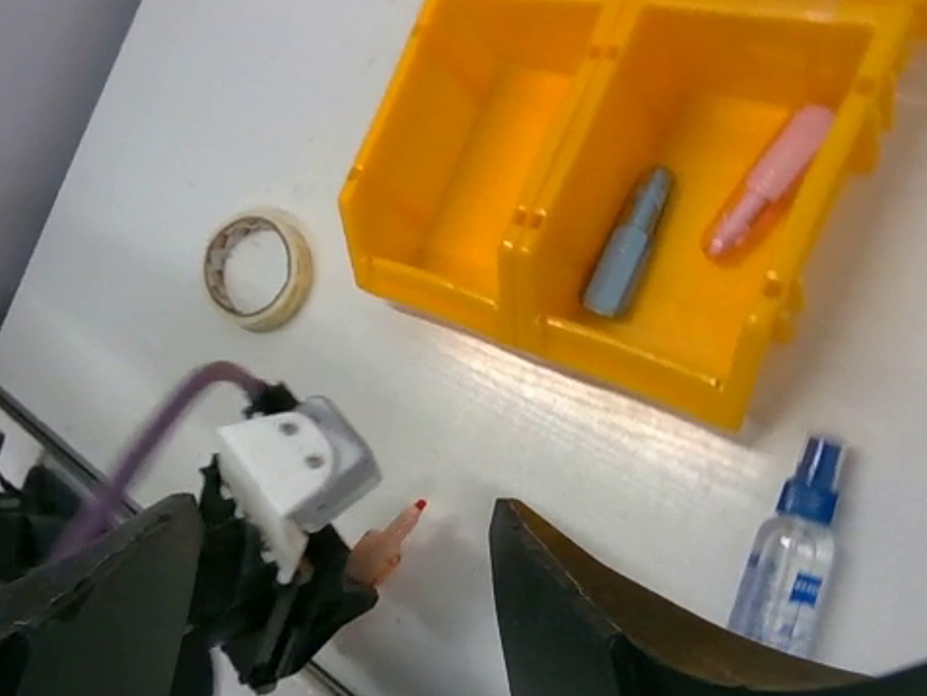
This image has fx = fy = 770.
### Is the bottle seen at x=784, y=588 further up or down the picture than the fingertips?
down

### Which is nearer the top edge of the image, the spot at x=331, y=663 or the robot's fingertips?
the robot's fingertips

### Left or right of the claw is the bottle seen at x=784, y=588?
right

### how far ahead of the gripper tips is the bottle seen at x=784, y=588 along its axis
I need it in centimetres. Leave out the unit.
7.6

